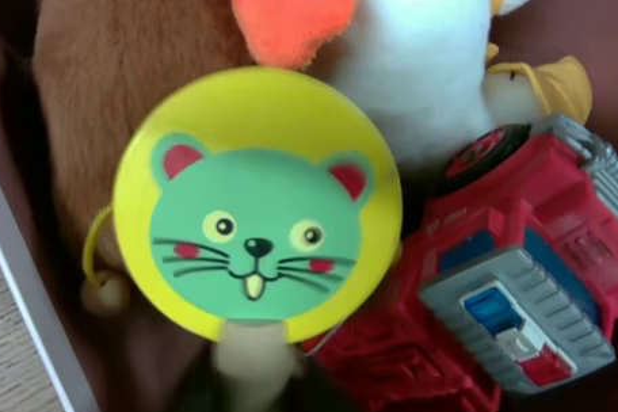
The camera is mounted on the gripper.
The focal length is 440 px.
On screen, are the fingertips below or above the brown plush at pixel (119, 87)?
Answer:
The fingertips appear below the brown plush at pixel (119, 87) in the image.
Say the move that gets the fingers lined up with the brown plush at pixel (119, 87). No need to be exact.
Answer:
1 inch to the left, 2 inches up.
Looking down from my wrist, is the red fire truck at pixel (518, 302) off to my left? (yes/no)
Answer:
No.
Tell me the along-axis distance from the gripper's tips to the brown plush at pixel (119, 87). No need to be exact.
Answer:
1 inch.
